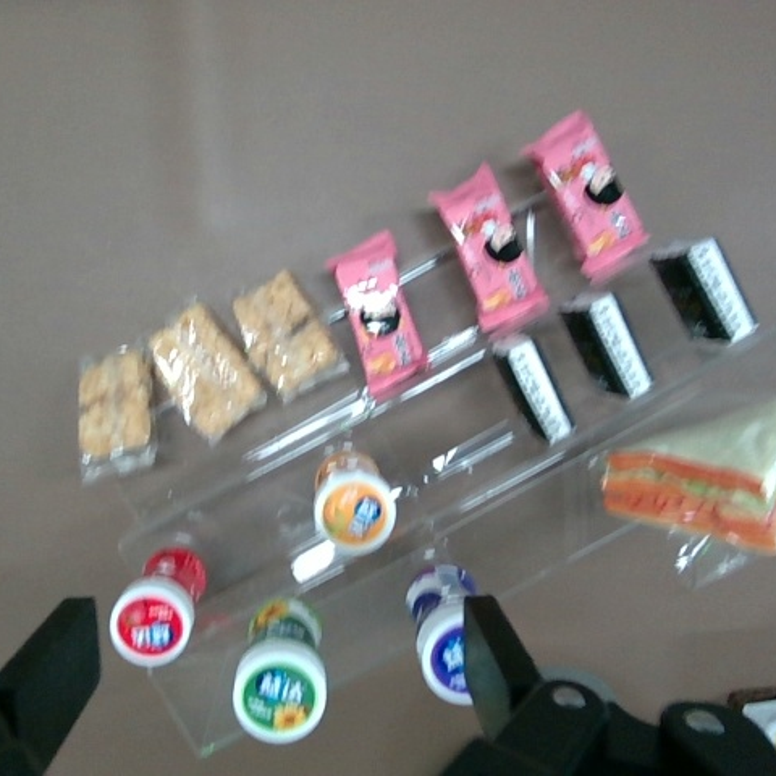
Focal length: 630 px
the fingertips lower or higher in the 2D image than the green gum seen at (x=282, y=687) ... higher
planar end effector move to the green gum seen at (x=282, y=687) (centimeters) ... 1.7 left, then 14.7 down
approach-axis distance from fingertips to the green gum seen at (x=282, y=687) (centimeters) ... 19.1
